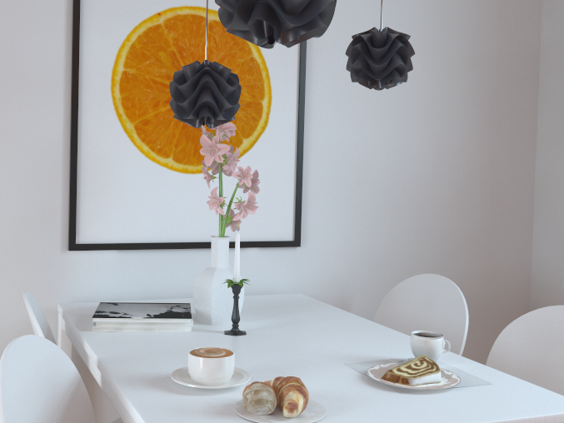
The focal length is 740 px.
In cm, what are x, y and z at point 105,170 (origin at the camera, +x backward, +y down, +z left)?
(-230, -13, 56)

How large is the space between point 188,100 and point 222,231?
511mm

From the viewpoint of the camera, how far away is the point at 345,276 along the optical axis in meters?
2.70

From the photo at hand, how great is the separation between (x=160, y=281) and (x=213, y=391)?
101cm

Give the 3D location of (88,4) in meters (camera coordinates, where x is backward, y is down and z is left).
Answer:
(-2.24, -0.64, 0.60)

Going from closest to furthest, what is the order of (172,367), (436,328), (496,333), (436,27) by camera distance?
(172,367) → (436,328) → (436,27) → (496,333)

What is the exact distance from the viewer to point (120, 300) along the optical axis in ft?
7.74

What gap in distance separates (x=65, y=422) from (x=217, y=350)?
1.15 feet

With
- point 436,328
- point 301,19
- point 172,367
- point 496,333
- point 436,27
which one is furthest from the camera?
point 496,333

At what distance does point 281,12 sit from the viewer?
5.48ft

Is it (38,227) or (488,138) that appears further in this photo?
(488,138)

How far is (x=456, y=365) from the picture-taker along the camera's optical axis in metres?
1.71

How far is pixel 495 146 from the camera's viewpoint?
294cm

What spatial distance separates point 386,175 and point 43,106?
1245 mm

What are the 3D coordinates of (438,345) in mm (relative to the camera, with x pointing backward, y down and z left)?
(-1674, 298, -347)

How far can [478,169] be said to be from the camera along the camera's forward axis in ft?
9.57

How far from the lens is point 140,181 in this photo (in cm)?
235

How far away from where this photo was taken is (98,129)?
228cm

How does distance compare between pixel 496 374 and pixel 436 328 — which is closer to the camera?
pixel 496 374

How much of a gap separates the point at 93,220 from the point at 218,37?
73 centimetres

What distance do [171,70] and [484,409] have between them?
1462mm

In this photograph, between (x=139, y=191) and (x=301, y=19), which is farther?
(x=139, y=191)

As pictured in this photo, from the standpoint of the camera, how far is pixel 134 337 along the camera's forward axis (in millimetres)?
1853
